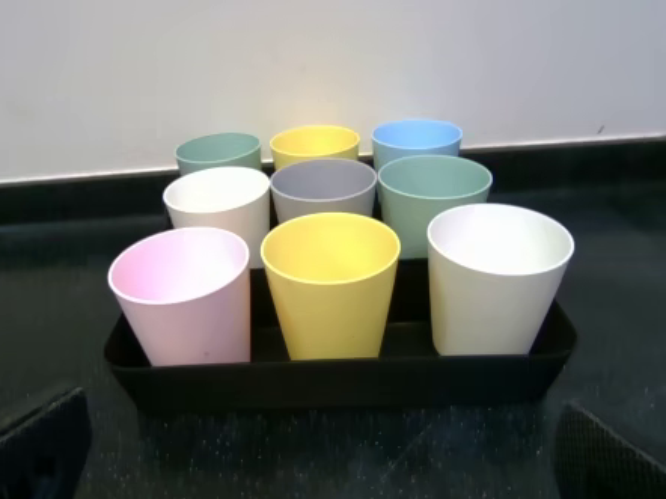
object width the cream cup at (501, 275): 6.2 cm
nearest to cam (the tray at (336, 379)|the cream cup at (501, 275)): the cream cup
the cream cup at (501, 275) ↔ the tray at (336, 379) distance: 9.9 cm
